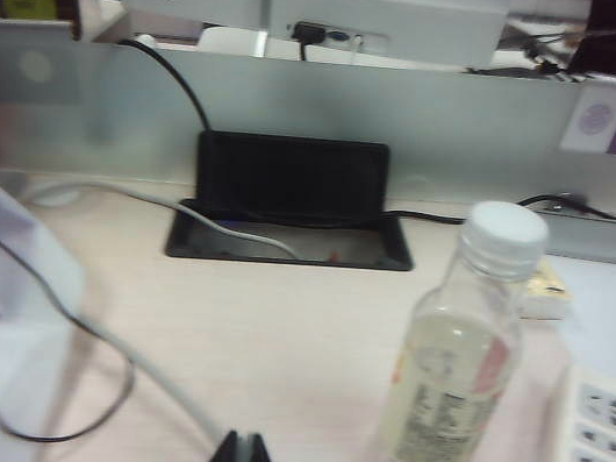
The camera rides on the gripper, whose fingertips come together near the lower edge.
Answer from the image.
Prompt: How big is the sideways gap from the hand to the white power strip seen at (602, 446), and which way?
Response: Right: 213 millimetres.

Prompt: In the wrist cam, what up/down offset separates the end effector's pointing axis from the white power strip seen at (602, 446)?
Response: Down: 218 millimetres.

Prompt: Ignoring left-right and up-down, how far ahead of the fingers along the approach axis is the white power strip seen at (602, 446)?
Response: 178 millimetres.

